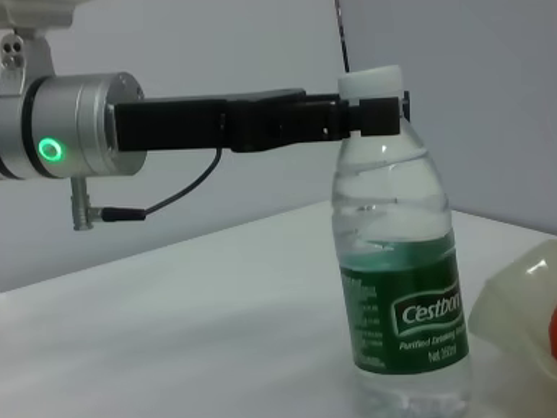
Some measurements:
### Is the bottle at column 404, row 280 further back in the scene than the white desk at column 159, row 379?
Nope.

